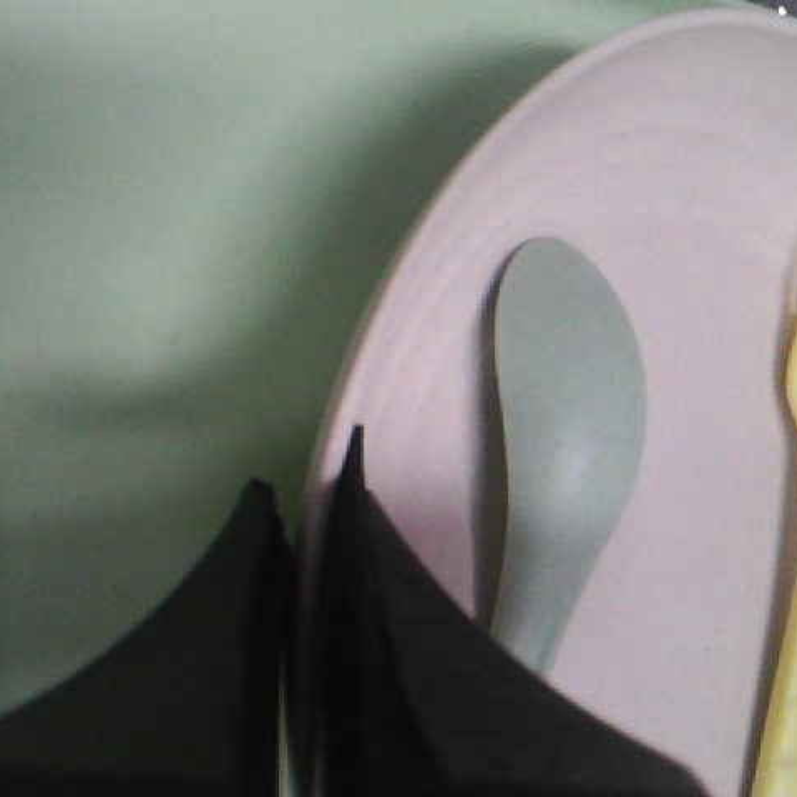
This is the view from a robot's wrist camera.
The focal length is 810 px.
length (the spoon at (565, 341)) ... 0.082 metres
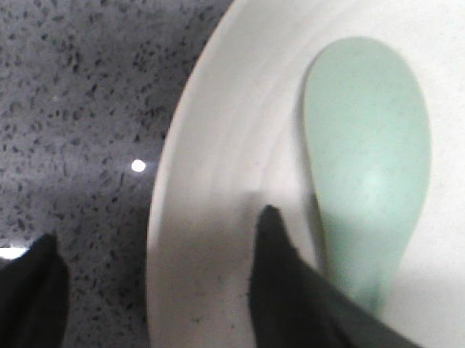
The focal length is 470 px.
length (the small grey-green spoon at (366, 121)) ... 0.074 metres
